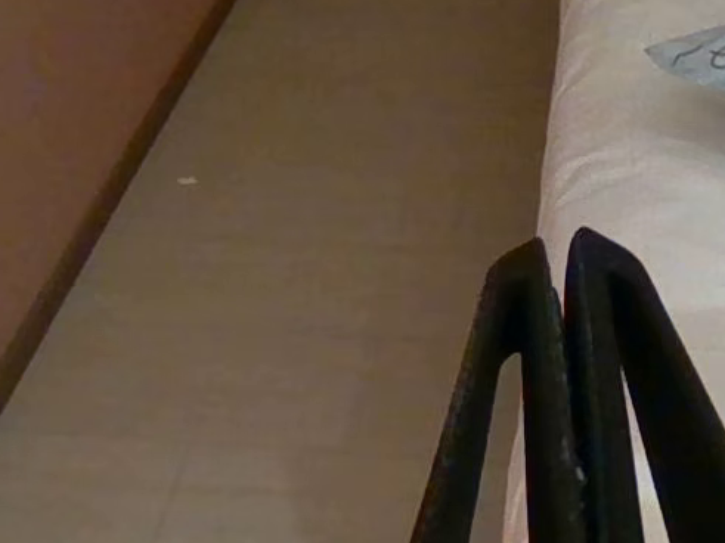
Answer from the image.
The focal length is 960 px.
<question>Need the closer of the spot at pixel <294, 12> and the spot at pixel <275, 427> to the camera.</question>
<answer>spot at pixel <275, 427></answer>
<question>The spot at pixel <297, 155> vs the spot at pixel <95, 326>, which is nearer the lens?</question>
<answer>spot at pixel <95, 326></answer>
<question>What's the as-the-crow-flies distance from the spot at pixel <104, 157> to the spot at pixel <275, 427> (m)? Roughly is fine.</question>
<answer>0.6</answer>
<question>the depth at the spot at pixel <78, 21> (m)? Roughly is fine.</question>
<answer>1.5</answer>
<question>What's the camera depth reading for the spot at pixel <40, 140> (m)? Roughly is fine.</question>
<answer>1.4</answer>
